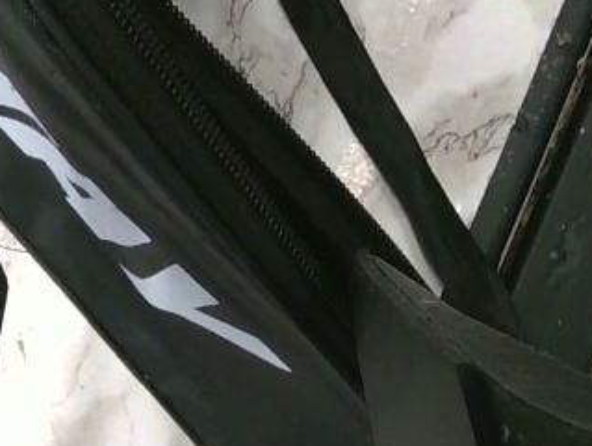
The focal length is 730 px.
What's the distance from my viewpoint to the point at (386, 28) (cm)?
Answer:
26.1 centimeters
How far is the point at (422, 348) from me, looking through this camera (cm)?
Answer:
10.7 centimeters
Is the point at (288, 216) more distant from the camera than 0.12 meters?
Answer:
yes
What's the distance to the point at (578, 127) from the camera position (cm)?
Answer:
28.0 centimeters
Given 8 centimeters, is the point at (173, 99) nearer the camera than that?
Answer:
no
